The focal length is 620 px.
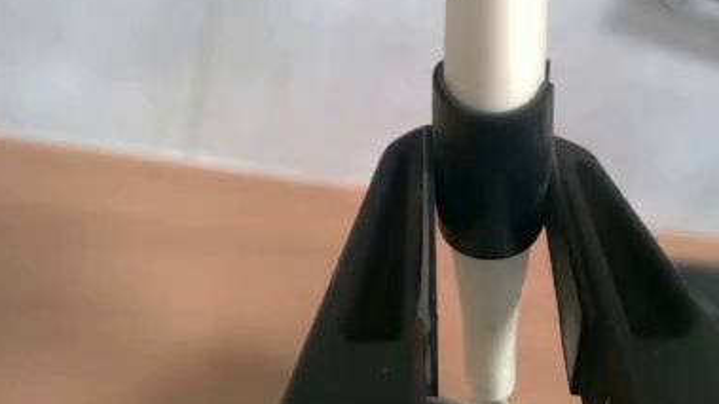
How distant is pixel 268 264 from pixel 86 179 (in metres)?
0.209

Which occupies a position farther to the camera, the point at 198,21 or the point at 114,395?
the point at 198,21

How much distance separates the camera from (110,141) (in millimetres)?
752

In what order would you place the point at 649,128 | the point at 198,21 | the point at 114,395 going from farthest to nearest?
the point at 649,128 → the point at 198,21 → the point at 114,395

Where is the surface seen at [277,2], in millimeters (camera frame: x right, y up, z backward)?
(-84, 209, -655)

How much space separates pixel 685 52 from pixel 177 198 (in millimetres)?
647

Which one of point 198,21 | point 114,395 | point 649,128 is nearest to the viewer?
point 114,395

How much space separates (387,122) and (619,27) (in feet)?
1.020

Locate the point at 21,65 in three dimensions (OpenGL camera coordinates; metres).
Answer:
(-0.343, 0.141, -0.675)

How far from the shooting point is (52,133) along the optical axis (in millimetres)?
736

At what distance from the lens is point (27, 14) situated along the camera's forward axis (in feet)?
2.089

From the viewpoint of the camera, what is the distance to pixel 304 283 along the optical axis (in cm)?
68.9

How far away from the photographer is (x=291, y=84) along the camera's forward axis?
0.732 m

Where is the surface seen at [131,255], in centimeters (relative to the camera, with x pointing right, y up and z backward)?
(-22.0, -5.1, -63.9)

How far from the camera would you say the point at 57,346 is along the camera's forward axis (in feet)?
1.787

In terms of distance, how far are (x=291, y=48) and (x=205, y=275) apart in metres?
0.262

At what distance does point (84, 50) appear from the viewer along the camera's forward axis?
0.671 meters

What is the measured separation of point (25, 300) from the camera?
564 millimetres

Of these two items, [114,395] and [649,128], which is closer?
[114,395]

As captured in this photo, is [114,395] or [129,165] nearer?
[114,395]

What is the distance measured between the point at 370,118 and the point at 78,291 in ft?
1.237

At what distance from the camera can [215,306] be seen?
632mm

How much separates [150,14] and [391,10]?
247 millimetres
